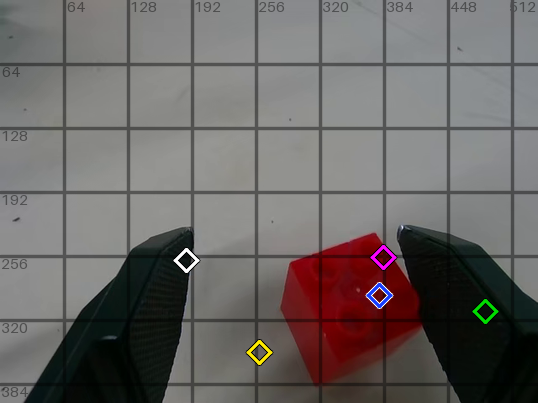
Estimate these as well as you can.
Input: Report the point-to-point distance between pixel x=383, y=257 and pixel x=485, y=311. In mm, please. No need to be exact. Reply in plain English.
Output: 34 mm
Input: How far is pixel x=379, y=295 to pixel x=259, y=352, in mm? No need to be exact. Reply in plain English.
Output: Roughly 44 mm.
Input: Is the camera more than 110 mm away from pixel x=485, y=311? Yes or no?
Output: no
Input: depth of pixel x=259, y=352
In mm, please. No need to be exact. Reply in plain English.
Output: It's roughly 110 mm from the lens.
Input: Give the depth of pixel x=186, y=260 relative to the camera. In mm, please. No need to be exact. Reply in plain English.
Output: About 94 mm.
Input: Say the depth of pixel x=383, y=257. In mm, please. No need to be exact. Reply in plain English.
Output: 96 mm, roughly.
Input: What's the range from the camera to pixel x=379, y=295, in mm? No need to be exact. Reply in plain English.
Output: It's 94 mm away.
